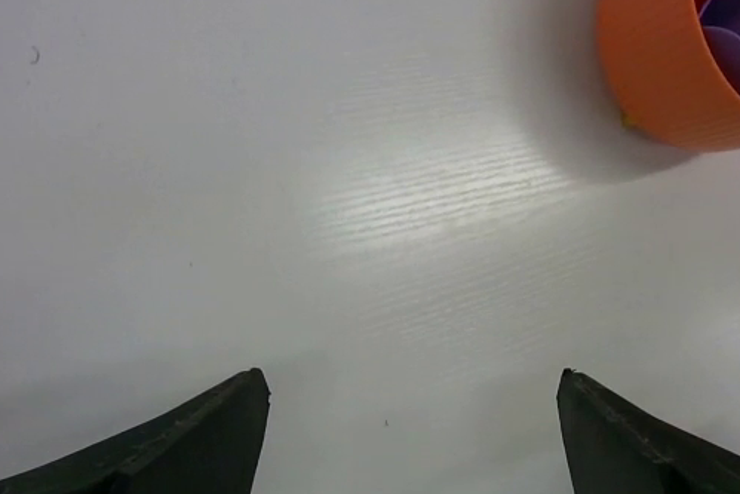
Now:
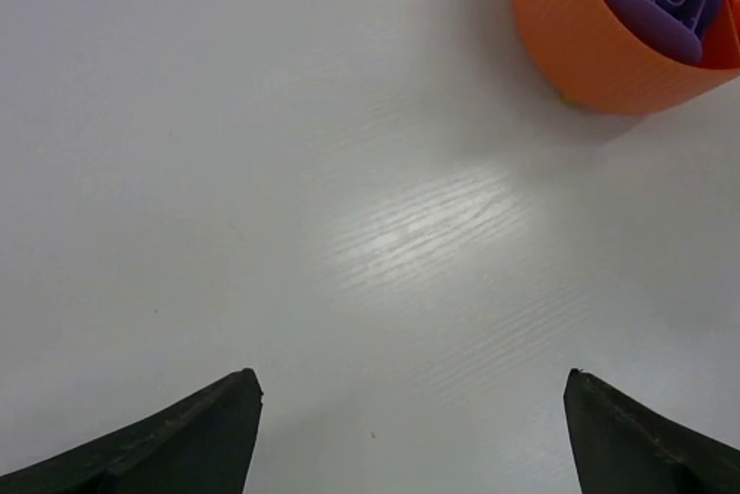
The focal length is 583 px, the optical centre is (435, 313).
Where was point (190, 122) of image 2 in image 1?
[257, 74]
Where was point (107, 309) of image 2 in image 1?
[140, 253]
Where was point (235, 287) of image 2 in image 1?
[274, 252]
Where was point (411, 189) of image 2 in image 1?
[465, 184]
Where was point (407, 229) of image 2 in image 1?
[453, 223]
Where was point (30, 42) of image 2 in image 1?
out of view
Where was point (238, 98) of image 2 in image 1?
[309, 59]
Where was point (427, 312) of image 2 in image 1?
[459, 309]
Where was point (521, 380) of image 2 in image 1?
[535, 390]
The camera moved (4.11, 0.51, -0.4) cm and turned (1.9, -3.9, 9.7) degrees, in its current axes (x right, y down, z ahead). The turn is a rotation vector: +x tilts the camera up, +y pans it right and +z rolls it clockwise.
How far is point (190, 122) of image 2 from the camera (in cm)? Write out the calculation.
Same point in image 1: (257, 74)
Lens distortion: small
Corrected for the turn = (257, 74) rotated by (-1.9, 3.9, -9.7) degrees = (267, 130)
Parallax in x = 267 − 190 = 77 px
Pixels from centre = 267 − 435 = -168 px
Depth = (focal length × move right − pixels from centre × move ahead) ÷ parallax = (583 × 4.11 − (-168) × (-0.4)) ÷ 77 = (2396.13 − 67.2) ÷ 77 = 2328.93 ÷ 77 = 30.2 cm
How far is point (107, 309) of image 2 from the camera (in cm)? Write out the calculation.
Same point in image 1: (140, 253)
Lens distortion: small
Corrected for the turn = (140, 253) rotated by (-1.9, 3.9, -9.7) degrees = (184, 320)
Parallax in x = 184 − 107 = 77 px
Pixels from centre = 184 − 435 = -251 px
Depth = (focal length × move right − pixels from centre × move ahead) ÷ parallax = (583 × 4.11 − (-251) × (-0.4)) ÷ 77 = (2396.13 − 100.4) ÷ 77 = 2295.73 ÷ 77 = 29.8 cm
